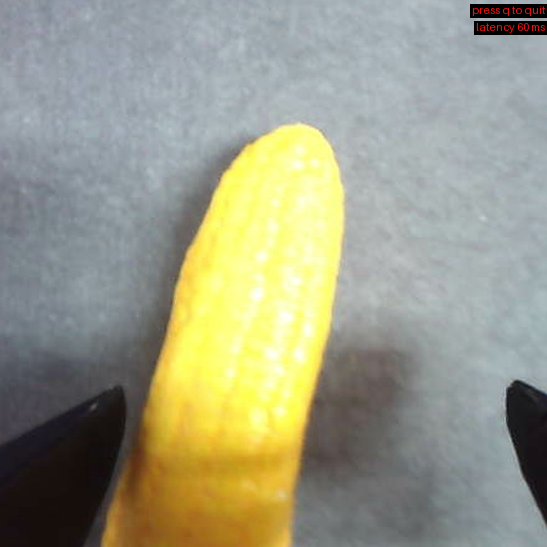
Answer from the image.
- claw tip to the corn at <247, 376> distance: 1.8 cm.
